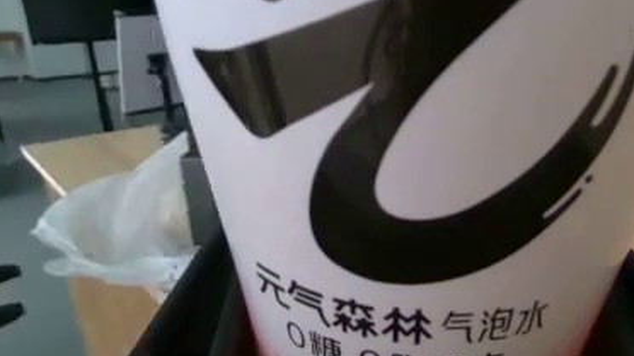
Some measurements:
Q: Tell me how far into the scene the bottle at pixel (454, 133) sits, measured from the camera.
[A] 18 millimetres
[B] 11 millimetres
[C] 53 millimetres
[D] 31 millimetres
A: C
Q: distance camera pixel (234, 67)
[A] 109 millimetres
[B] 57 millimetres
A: B
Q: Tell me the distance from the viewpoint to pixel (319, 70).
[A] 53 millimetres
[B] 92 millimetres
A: A
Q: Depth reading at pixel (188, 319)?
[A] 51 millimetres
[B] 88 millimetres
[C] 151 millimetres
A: B
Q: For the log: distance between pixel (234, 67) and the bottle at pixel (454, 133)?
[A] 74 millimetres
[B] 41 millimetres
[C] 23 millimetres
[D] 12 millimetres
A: C
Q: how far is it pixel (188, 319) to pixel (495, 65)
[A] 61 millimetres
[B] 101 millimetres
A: A
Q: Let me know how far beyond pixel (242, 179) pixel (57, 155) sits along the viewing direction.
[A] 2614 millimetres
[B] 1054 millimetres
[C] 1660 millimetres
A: B
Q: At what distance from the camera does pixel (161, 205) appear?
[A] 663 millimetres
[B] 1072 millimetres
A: A
